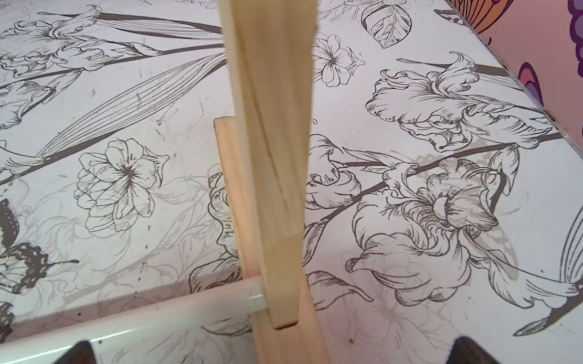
From this vantage point, how far off is the spot at 501,343? -> 17.9 cm
From this vantage point, how far off is the spot at 386,128? -> 25.1 cm
From this vantage point, how far off is the spot at 332,52? -> 29.6 cm
From this vantage point, how far off is the spot at 133,240? -> 19.2 cm
From this vantage point, how far off is the spot at 188,263? -> 18.7 cm
From this vantage point, how far off is the spot at 115,207? -> 20.1 cm
